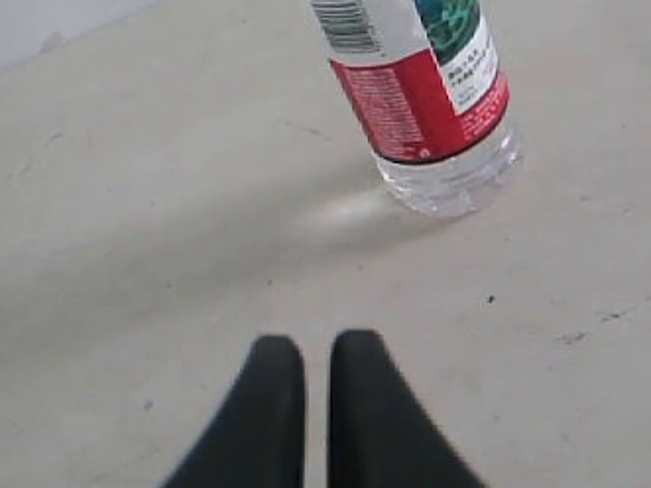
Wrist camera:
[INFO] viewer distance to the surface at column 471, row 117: 15.0 in
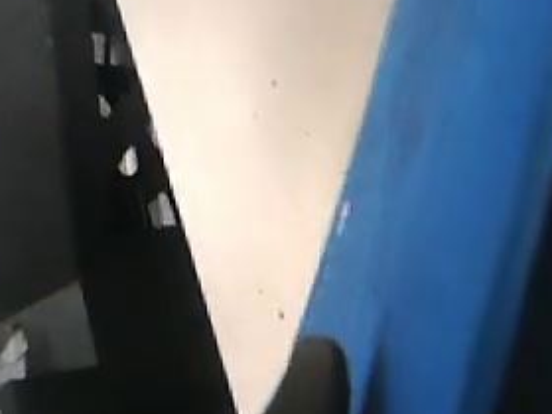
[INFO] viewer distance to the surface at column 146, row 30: 15.0 in
